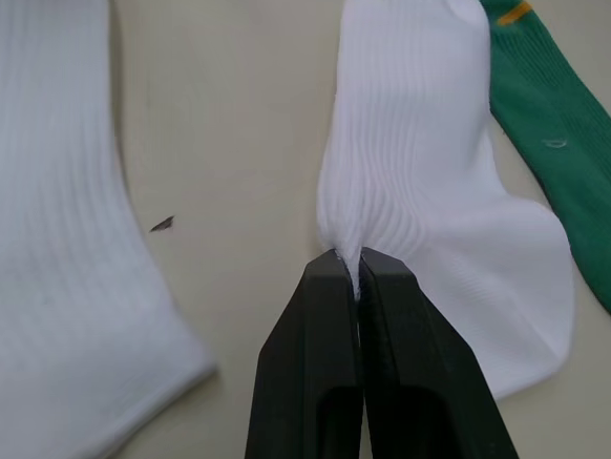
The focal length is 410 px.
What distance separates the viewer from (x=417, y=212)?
116mm

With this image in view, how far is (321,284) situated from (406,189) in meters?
0.055

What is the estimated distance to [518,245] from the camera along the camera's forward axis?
0.127 metres

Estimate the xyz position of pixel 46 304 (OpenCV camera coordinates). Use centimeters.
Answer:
(-5.8, 1.7, 9.2)

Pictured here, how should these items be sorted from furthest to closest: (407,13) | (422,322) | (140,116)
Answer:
1. (407,13)
2. (140,116)
3. (422,322)

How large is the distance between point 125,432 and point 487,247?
105mm

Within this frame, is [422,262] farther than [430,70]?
No

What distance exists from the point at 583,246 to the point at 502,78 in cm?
8.7

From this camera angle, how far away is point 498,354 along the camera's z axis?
0.369 feet

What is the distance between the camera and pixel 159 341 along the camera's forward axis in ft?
0.315

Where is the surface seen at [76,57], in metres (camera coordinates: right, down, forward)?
(-0.073, -0.055, 0.128)

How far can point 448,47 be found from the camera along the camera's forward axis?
0.159 meters

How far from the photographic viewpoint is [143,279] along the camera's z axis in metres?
0.102

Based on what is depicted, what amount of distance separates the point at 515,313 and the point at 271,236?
75 millimetres

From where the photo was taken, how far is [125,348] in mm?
93

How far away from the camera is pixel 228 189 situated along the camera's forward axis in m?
0.122

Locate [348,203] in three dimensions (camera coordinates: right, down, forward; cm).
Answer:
(1.2, -0.7, 11.2)

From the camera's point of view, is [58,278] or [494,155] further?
[494,155]

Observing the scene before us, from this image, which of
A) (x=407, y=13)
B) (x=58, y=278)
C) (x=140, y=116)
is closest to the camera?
(x=58, y=278)

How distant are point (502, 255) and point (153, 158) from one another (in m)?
0.109

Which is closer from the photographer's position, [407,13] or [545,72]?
[407,13]

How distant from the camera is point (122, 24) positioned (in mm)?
142

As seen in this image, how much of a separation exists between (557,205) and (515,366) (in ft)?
0.266
